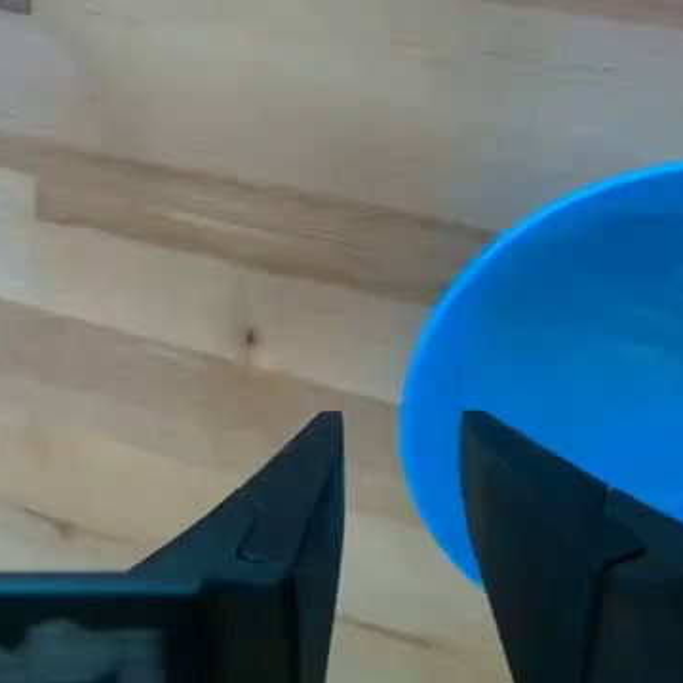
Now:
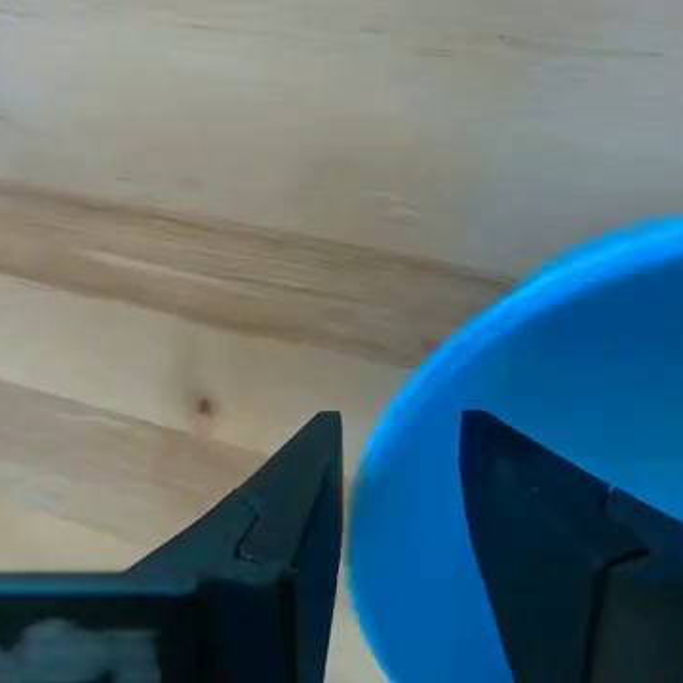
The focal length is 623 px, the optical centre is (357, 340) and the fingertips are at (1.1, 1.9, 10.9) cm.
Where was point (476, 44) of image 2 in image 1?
[473, 57]
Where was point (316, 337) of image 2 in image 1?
[346, 279]
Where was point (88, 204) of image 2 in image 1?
[164, 171]
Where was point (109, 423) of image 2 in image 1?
[166, 355]
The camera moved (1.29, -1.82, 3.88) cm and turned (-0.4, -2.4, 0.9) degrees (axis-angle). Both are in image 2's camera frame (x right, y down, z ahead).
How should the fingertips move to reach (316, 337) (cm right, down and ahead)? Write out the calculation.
Same point in image 1: (346, 279)
Lens distortion: small
Corrected for the turn = (346, 279) rotated by (0.4, 2.4, -0.9) degrees = (371, 275)
Disparity in y = 275 - 337 = -62 px
Pixels from centre = 275 - 340 = -65 px
Depth = (focal length · move down - pixels from centre · move ahead) / disparity = (623 · (-1.82) - (-65) · 3.88) / (-62) = (-1133.86 - (-252.2)) / (-62) = -881.66 / (-62) = 14.2 cm
Right of the camera = (x - centre x) · depth / focal length = (316 - 357) · 14.2 / 623 = -0.9 cm
Down from the camera = (y - centre y) · depth / focal length = (337 - 340) · 14.2 / 623 = -0.1 cm
Offset = (right, down, depth) - fingertips = (-0.9, -0.1, 14.2) - (1.1, 1.9, 10.9) = (-2.0, -2.0, 3.3) cm
Between the fingers? no
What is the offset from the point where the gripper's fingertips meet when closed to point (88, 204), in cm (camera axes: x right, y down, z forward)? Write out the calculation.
Same point in image 1: (164, 171)
Lens distortion: small
Corrected for the turn = (164, 171) rotated by (0.4, 2.4, -0.9) degrees = (189, 171)
Disparity in x = 189 - 88 = 101 px
Pixels from centre = 189 - 357 = -168 px
Depth = (focal length · move right - pixels from centre · move ahead) / disparity = (623 · 1.29 - (-168) · 3.88) / 101 = (803.67 - (-651.84)) / 101 = 1455.51 / 101 = 14.4 cm
Right of the camera = (x - centre x) · depth / focal length = (88 - 357) · 14.4 / 623 = -6.2 cm
Down from the camera = (y - centre y) · depth / focal length = (204 - 340) · 14.4 / 623 = -3.1 cm
Offset = (right, down, depth) - fingertips = (-6.2, -3.1, 14.4) - (1.1, 1.9, 10.9) = (-7.3, -5.0, 3.5) cm
Between the fingers? no
